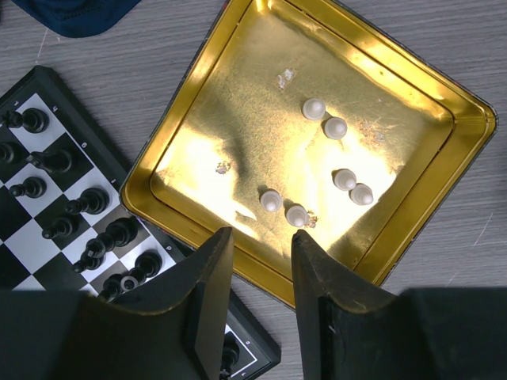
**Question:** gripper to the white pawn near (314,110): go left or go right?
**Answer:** For the white pawn near (314,110), it's right.

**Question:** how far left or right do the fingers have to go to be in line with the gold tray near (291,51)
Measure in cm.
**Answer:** Approximately 2.1 cm right.

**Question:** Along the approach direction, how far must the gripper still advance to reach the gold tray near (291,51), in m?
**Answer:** I'd say 0.148 m.

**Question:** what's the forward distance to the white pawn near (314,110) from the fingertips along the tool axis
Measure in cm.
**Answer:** The white pawn near (314,110) is 11.8 cm ahead.

